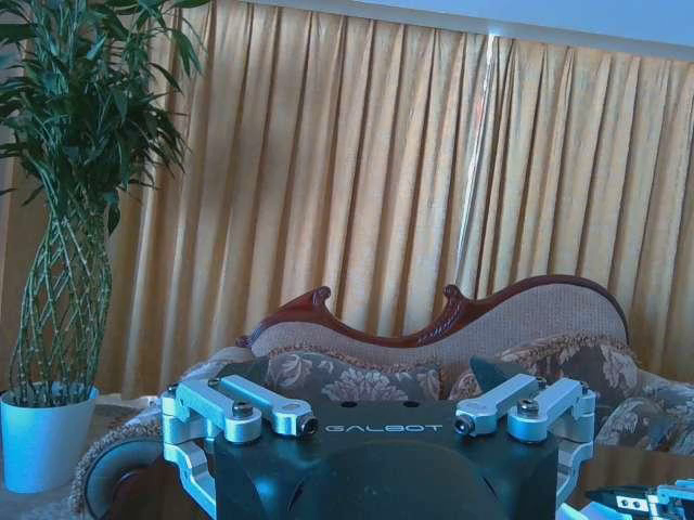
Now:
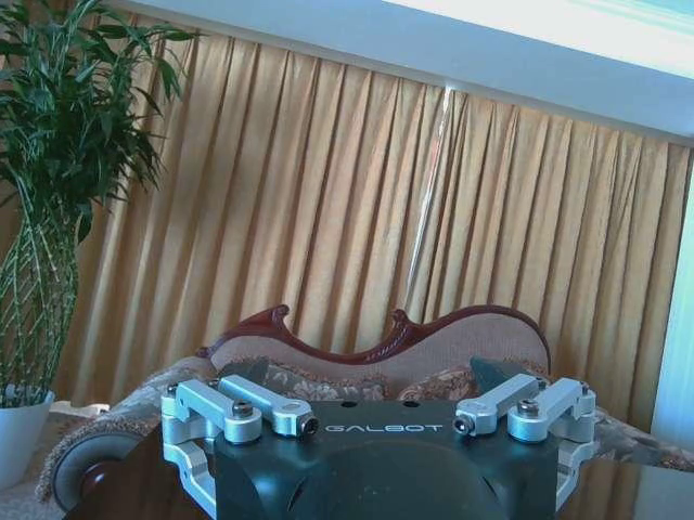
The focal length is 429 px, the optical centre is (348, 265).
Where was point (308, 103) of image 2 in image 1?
[337, 67]
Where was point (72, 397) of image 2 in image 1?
[122, 389]
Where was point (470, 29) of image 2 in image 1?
out of view
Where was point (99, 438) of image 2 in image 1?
[128, 444]
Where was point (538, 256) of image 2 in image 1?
[604, 217]
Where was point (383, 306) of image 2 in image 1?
[432, 282]
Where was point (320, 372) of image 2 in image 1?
[368, 357]
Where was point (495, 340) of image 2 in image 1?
[562, 314]
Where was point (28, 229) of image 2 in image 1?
[56, 222]
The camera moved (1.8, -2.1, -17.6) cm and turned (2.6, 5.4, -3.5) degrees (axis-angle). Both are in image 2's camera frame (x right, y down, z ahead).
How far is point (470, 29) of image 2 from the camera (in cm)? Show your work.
Match in image 1: out of view, so can't triangulate
Estimated depth ≈ 188.6 cm
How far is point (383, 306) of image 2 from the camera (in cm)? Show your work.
Match in image 1: (432, 282)
Lens distortion: small
Corrected for the turn = (432, 282) rotated by (-2.6, -5.4, 3.5) degrees = (389, 305)
Parallax in x = 389 - 383 = 6 px, too small to triangulate
Estimated depth ≈ 257.3 cm
